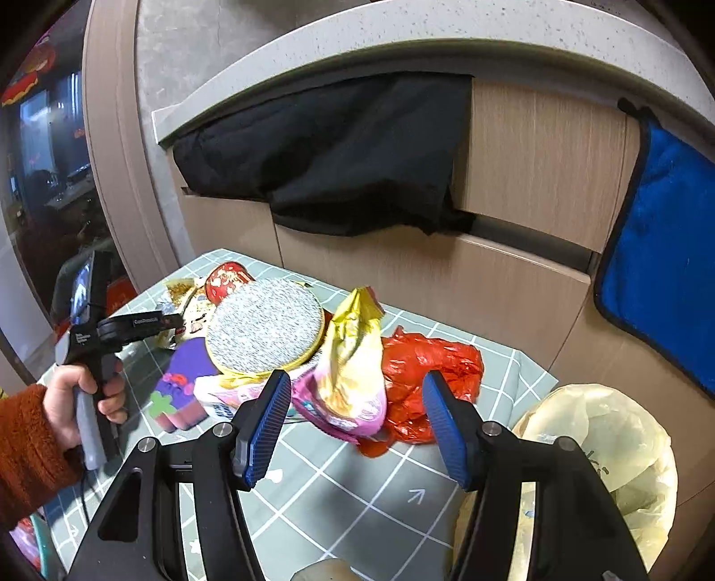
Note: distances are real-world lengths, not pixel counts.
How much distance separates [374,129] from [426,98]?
0.058m

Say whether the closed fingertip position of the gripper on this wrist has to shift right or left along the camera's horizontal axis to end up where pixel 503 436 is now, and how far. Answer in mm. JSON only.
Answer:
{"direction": "right", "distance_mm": 44}

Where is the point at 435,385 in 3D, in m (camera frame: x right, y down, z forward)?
(0.031, 0.032, 0.101)

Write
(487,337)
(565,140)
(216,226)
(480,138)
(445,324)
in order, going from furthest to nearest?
(216,226) → (445,324) → (487,337) → (480,138) → (565,140)

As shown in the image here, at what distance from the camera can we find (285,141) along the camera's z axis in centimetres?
28.3

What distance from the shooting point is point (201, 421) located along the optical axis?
0.712 feet

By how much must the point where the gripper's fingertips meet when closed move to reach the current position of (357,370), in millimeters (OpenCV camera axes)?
(0, 12, 64)

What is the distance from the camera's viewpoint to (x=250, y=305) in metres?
0.233

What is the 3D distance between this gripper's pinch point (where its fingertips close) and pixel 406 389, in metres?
0.073

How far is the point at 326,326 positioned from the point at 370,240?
0.133 metres

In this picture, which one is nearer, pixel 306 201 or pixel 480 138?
pixel 480 138

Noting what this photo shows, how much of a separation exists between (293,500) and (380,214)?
0.894 feet

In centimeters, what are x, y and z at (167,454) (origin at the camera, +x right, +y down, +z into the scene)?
(-6.0, 4.9, 6.3)

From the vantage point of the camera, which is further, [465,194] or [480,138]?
[465,194]

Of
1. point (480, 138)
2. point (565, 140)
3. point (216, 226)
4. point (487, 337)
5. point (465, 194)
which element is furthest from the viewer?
point (216, 226)

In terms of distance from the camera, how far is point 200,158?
0.432m

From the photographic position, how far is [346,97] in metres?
0.220

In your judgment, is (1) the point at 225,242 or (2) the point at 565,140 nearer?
(2) the point at 565,140

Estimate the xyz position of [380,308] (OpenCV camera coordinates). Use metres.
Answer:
(0.020, 0.004, 0.231)

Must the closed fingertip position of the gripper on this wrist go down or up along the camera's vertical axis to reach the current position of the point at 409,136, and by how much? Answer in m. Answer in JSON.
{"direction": "up", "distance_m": 0.174}

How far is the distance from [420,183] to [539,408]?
21.0 centimetres

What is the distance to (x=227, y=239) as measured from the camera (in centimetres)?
55.9

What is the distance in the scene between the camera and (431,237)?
26.8cm

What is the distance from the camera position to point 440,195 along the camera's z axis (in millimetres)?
203

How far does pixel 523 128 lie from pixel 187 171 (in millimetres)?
623

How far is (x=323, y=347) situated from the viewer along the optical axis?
7.33 inches

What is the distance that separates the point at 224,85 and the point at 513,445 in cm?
49.0
